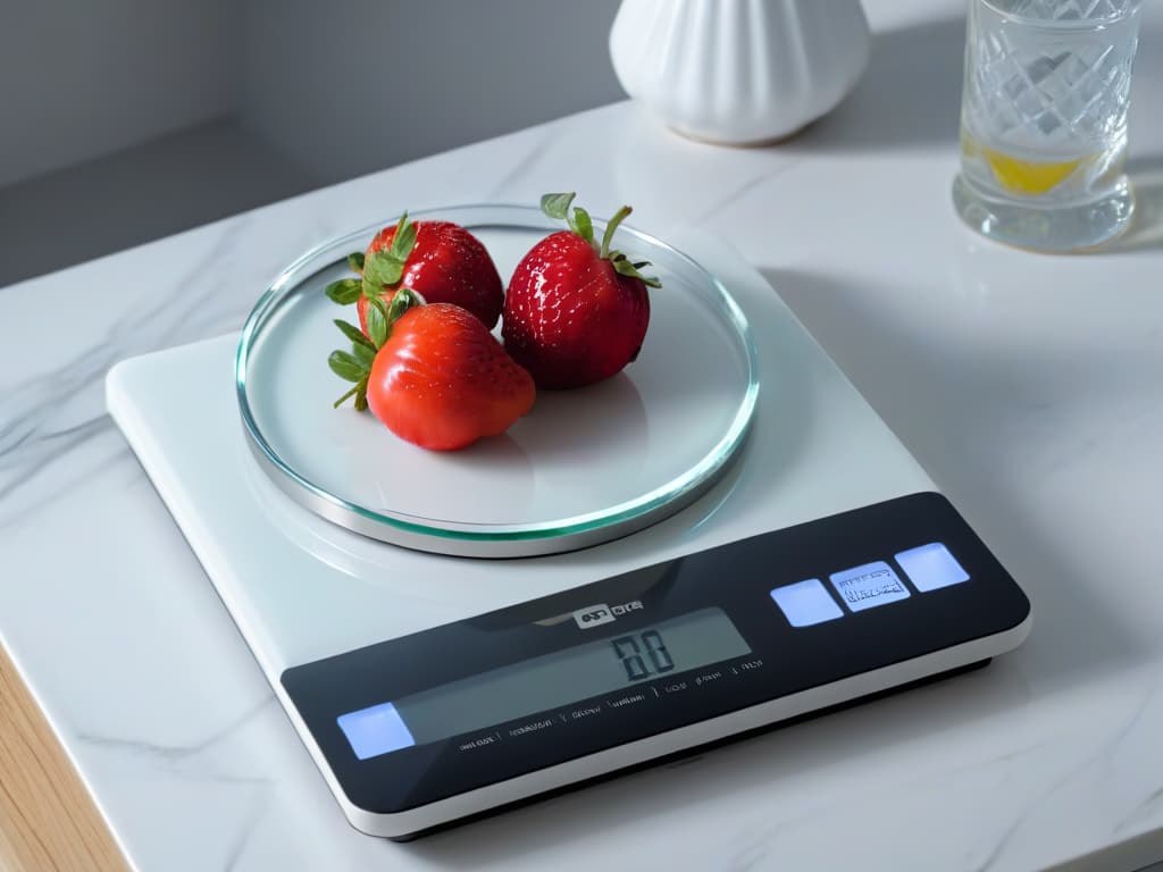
The picture puts the red strawberry at x=433, y=375 at a depth of 59.1 centimetres.
Width-wise, the digital kitchen scale comes in at 18.7 centimetres.
Based on the photo, the length of the metal rim of glass plate at x=491, y=534 is estimated at 12.1 centimetres.
To grasp the red strawberry at x=433, y=375, the gripper must open about 3.5 centimetres.
